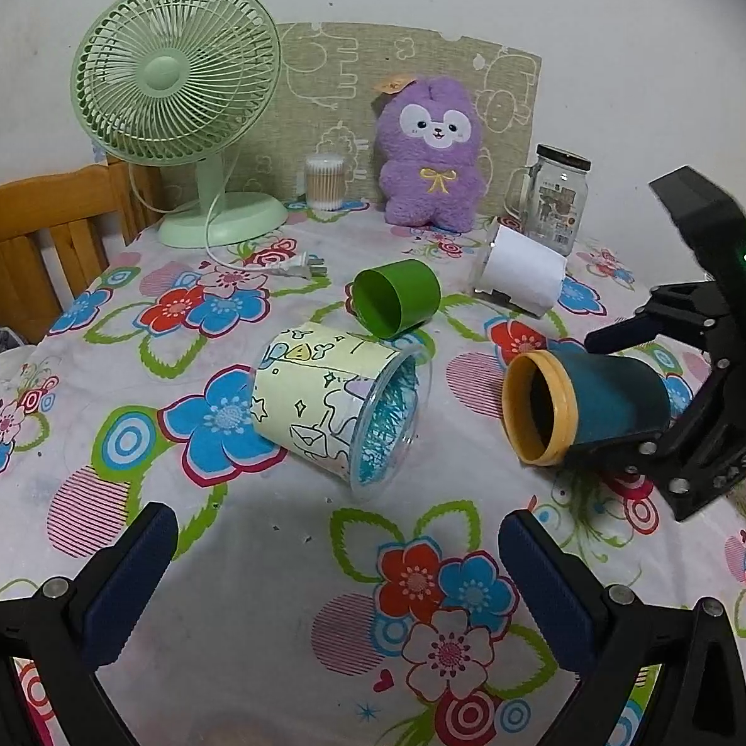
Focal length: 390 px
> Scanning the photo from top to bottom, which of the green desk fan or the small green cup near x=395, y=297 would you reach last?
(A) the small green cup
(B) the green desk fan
A
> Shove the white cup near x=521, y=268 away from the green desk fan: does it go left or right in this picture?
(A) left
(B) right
B
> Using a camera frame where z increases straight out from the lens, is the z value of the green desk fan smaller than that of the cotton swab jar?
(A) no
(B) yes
B
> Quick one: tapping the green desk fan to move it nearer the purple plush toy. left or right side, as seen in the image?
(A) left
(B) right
A
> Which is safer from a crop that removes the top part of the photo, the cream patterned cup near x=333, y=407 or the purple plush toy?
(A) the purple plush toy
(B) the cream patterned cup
B
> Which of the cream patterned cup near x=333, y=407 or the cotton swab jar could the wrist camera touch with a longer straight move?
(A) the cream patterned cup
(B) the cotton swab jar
B
